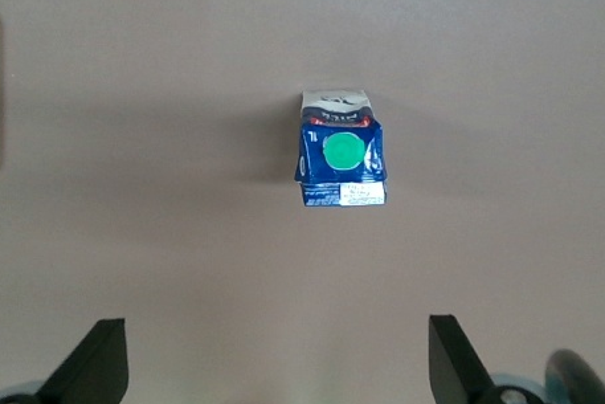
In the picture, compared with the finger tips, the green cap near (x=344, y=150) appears higher.
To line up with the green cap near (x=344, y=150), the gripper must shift right.
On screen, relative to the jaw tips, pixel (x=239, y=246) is higher.
